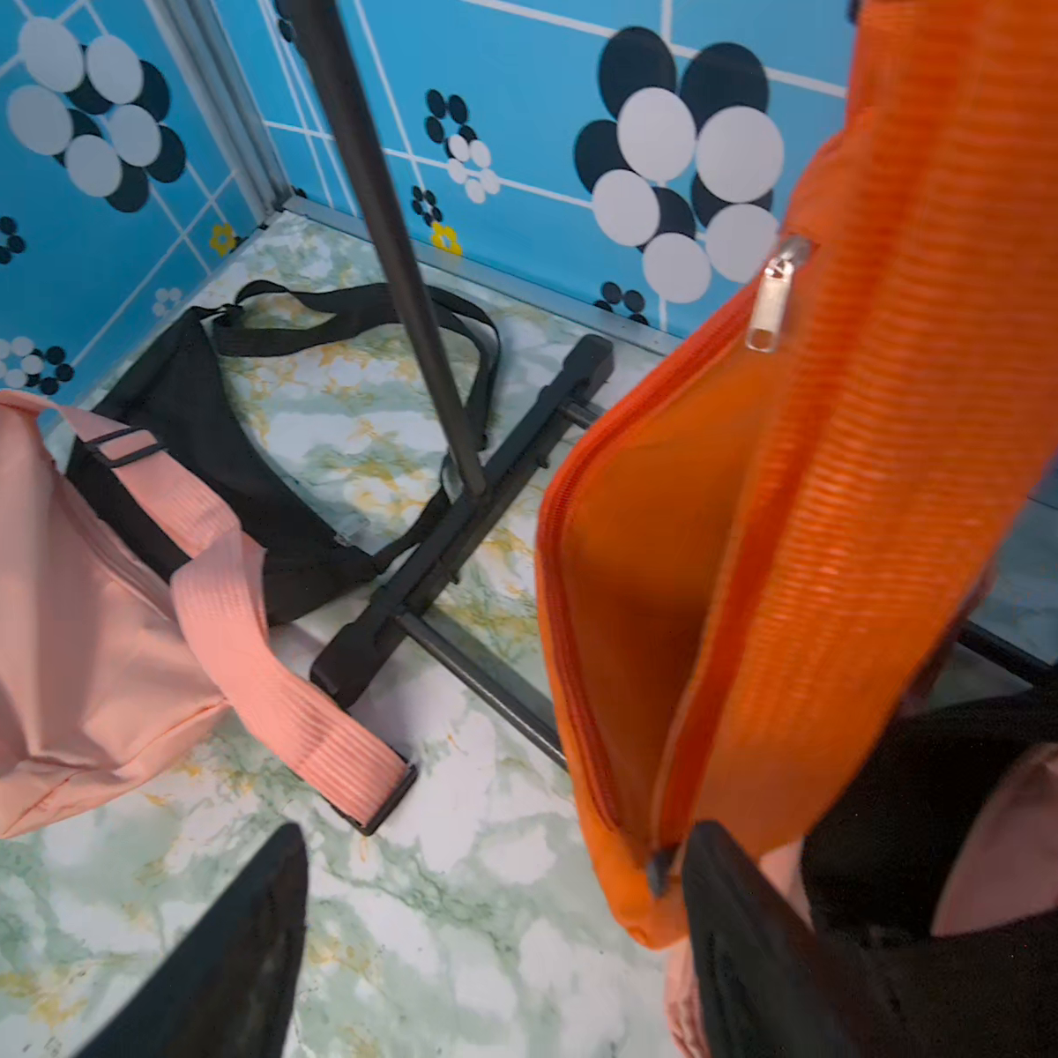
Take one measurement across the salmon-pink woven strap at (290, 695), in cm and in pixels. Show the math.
Physical size ~ 16.1 cm
Edges: (197, 555), (373, 819)
Size in pixels = sqrt((373 - 197)**2 + (819 - 555)**2) = 317 px
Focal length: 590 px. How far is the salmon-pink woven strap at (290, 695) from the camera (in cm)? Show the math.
Depth = focal length * physical size / size in pixels = 590 * 16.1 / 317 = 30.0 cm
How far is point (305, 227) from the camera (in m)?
0.607
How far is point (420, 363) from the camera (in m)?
0.300
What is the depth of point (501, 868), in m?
0.316
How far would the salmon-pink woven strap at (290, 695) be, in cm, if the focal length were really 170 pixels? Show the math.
Depth = focal length * physical size / size in pixels = 170 * 16.1 / 317 = 8.6 cm
